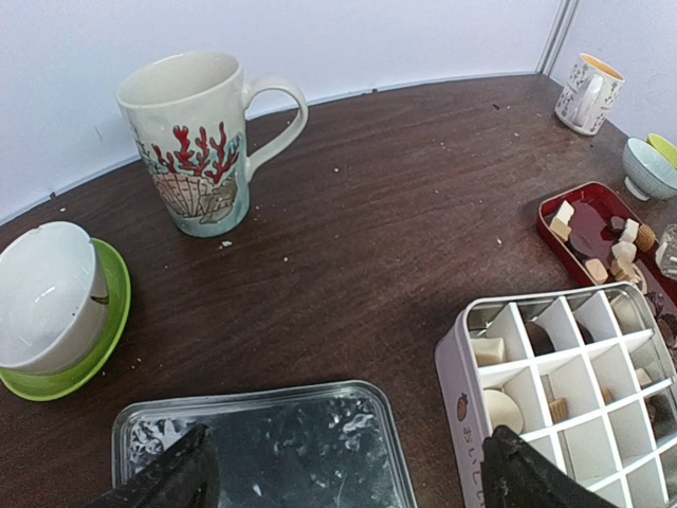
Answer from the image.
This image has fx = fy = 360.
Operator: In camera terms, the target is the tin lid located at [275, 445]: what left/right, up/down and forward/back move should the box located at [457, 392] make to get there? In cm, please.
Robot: 11.6 cm to the left / 3.3 cm down / 0.7 cm back
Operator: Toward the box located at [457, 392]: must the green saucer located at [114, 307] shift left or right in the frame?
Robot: Right
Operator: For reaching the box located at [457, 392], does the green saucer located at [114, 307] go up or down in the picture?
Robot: Down
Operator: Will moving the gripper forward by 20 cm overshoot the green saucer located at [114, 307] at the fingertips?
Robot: Yep
